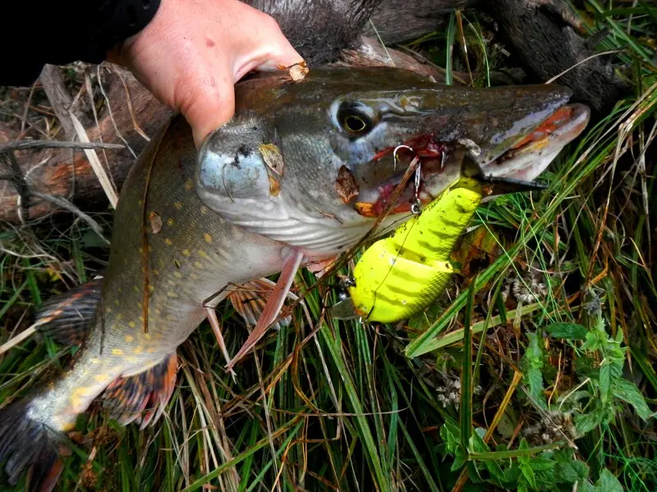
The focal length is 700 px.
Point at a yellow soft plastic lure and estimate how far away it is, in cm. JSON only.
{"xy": [413, 257], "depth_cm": 31.0}
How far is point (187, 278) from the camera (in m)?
0.379
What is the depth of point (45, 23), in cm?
31.3
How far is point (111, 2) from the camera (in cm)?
31.5
